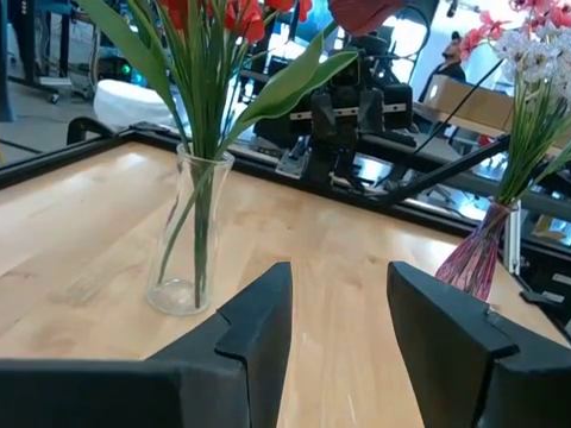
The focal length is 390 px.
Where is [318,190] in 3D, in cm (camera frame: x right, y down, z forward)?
(6.5, -4.5, 75.8)

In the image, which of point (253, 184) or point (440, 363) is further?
point (253, 184)

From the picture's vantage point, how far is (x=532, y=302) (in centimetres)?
55.2

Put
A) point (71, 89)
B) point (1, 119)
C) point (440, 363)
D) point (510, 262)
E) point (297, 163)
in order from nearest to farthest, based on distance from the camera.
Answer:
point (440, 363) < point (510, 262) < point (297, 163) < point (1, 119) < point (71, 89)

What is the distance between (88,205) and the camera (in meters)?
0.488

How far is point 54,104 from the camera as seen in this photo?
3930 millimetres

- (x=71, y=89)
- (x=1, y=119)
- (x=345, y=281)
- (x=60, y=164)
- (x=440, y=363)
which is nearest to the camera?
(x=440, y=363)

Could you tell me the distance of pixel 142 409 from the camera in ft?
0.118

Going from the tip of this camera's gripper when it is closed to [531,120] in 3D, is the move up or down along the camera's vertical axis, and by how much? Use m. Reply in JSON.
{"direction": "up", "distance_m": 0.117}

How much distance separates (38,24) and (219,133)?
15.011ft

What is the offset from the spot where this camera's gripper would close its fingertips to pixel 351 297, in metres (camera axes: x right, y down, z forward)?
(0.063, 0.078, 0.339)

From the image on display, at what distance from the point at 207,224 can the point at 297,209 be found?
334mm

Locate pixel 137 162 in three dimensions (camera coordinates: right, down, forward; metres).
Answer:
(-0.250, -0.088, 0.665)

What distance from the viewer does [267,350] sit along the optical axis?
2.91 inches

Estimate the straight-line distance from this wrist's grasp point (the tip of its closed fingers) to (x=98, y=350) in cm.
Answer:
25.3

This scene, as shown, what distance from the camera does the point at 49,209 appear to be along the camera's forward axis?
1.485 feet

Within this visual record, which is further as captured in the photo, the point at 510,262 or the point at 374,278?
the point at 510,262

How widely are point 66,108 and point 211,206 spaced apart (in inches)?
167.58

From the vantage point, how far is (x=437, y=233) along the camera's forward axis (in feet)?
2.421

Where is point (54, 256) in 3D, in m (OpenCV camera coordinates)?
(-0.223, 0.041, 0.380)

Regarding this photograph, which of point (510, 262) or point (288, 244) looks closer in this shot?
point (288, 244)

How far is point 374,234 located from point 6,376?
634 mm

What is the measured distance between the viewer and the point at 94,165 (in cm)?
60.2

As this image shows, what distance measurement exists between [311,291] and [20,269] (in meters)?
0.281

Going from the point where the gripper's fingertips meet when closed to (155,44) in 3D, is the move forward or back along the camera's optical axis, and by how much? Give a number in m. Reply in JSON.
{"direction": "forward", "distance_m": 0.151}

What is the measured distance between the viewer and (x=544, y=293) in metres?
0.751

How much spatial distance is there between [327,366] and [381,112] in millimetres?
368
